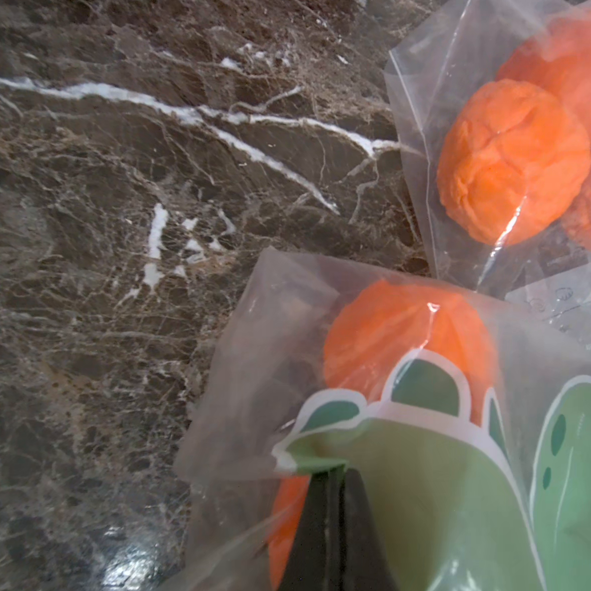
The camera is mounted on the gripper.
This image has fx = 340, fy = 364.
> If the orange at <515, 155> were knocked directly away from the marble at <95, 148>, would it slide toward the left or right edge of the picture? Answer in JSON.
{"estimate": "right"}
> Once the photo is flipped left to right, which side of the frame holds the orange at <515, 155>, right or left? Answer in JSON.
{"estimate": "left"}
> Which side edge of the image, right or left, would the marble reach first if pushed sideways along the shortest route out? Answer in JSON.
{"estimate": "left"}
